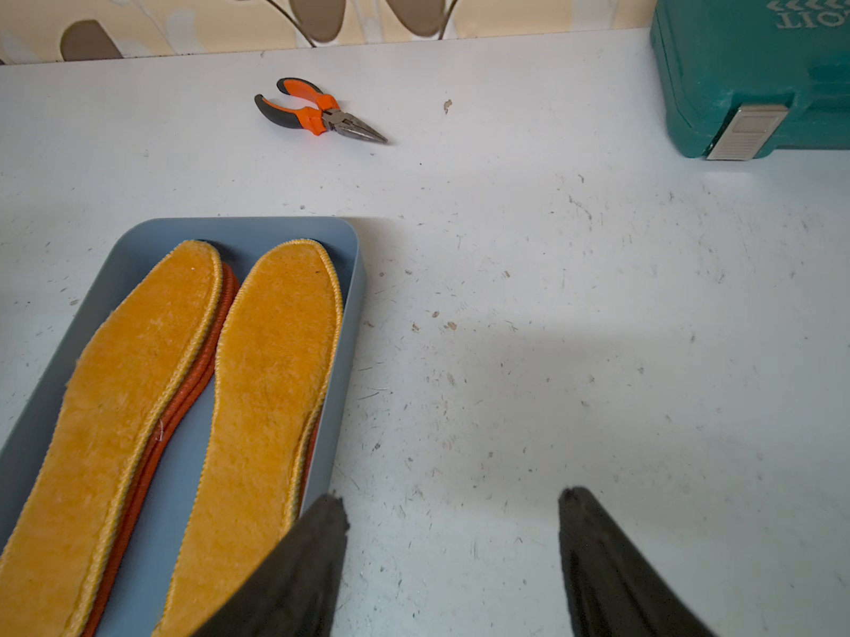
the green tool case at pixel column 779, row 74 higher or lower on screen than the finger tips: higher
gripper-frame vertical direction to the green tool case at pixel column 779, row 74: up
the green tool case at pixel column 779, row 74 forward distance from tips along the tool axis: 24 cm
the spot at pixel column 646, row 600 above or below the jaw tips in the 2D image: below
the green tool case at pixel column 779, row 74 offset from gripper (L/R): 24 cm to the right
